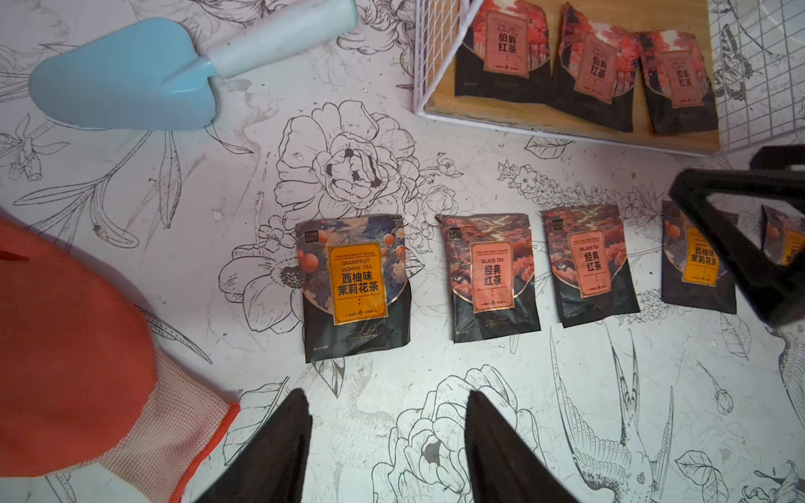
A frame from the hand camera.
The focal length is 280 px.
The blue plastic trowel: lateral and vertical shift needed to align the TCP (m)?
Answer: 0.164 left / 0.095 up
Along the tool's pointing axis, how far past the tip is the blue plastic trowel (m)? Just the number.
Answer: 0.144
